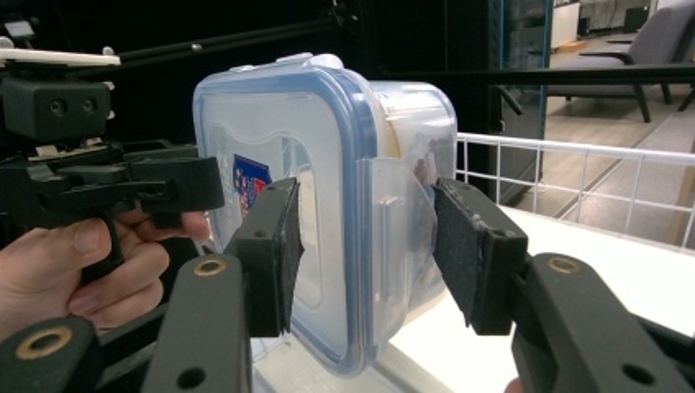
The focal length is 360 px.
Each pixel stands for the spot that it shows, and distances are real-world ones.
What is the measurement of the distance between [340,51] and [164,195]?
4.478 feet

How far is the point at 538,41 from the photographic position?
1.647m

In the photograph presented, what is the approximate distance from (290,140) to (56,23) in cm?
111.4

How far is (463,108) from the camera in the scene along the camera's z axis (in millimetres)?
1334

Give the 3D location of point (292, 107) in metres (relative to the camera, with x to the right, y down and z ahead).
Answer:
(-0.016, -0.026, 0.105)

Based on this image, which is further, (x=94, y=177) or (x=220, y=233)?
(x=220, y=233)

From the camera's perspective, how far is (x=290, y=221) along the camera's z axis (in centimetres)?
8.8

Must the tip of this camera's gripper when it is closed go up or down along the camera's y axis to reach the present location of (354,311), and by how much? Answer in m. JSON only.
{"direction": "down", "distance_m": 0.026}

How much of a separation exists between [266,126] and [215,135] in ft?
0.205

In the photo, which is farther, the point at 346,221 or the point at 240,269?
the point at 346,221

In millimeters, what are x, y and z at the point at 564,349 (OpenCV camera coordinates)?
(33, 23, 53)

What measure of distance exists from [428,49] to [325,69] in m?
1.347

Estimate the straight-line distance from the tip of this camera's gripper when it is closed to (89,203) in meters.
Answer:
0.125

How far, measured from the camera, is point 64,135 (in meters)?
0.190

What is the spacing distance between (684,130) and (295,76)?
3.324 meters

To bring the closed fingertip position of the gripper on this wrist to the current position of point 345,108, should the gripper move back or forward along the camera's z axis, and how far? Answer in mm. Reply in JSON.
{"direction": "back", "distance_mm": 26}

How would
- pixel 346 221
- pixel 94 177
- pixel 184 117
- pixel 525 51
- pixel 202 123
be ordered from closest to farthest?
pixel 346 221
pixel 94 177
pixel 202 123
pixel 184 117
pixel 525 51

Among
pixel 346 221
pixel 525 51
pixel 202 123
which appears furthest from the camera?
pixel 525 51

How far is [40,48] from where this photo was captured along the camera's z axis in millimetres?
874

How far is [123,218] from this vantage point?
21.0 cm

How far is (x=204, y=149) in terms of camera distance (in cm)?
19.6

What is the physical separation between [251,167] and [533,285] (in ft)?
0.405

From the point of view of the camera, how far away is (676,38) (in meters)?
2.242

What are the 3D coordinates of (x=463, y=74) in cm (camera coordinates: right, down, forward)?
(39.3, -41.2, 120.2)

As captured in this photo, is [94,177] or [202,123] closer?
[94,177]

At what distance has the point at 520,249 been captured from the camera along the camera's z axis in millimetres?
72

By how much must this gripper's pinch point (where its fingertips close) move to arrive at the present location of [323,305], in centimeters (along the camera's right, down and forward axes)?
(-1.6, 3.0, 0.5)
